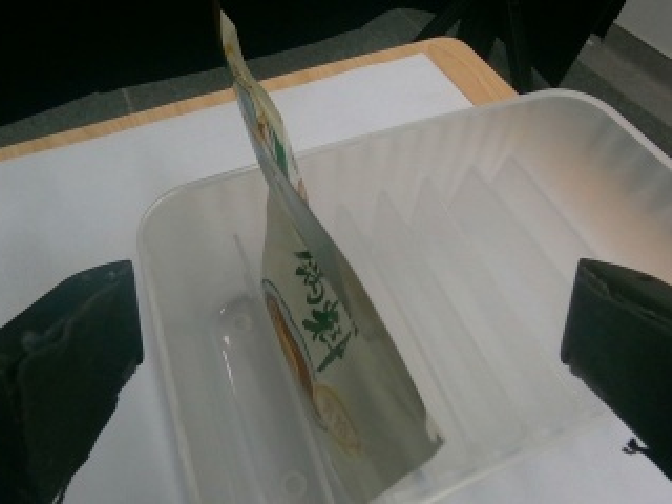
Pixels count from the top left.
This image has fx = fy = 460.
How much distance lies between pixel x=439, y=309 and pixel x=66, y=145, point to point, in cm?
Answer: 28.6 cm
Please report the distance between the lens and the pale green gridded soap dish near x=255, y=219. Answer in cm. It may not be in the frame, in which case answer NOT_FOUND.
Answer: NOT_FOUND
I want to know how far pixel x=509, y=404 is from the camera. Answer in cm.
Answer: 23.8 cm
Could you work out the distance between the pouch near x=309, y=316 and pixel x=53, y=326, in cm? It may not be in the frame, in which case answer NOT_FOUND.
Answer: 11.3 cm
